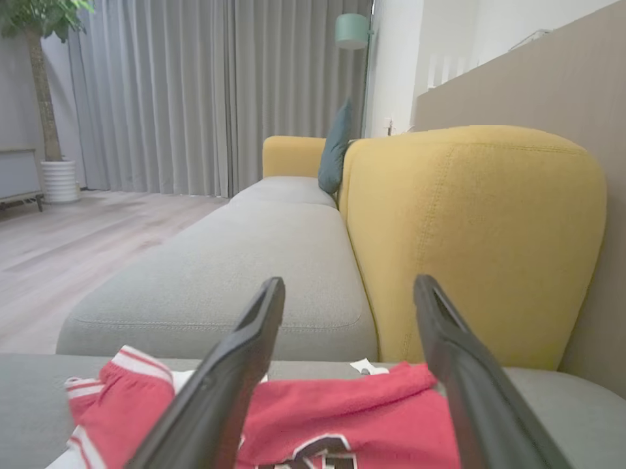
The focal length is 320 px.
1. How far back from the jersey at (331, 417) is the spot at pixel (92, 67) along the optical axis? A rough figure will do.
Approx. 10ft.
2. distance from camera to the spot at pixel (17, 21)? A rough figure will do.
Approx. 9ft.
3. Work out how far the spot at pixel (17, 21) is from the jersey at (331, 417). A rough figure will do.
Approx. 12ft.
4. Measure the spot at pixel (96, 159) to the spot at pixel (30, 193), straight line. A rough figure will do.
Approx. 4ft.
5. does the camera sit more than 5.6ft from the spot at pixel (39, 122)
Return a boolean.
True
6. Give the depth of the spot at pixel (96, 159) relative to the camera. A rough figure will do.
Approx. 12ft.
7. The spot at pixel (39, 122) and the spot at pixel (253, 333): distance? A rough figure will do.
Approx. 13ft.
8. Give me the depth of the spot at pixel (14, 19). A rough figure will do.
Approx. 9ft.
